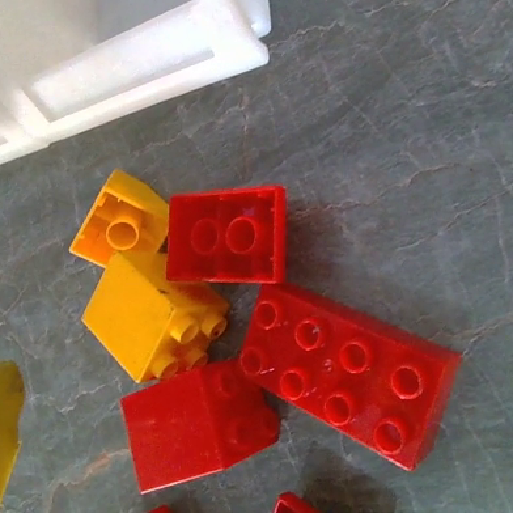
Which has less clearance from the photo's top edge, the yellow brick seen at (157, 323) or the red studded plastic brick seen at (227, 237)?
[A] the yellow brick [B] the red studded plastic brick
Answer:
[B] the red studded plastic brick
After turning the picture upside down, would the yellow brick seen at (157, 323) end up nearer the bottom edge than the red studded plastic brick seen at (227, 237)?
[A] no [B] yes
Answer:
[A] no
